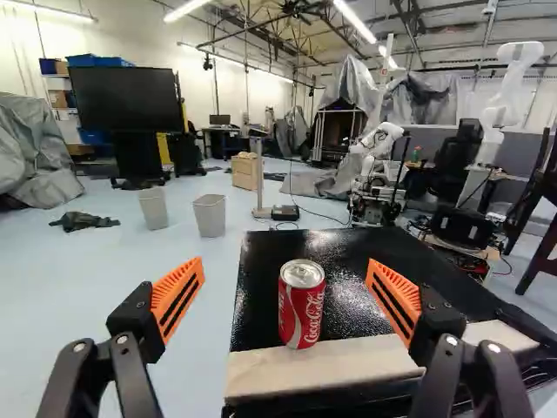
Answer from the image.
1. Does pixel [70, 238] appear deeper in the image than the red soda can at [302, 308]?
yes
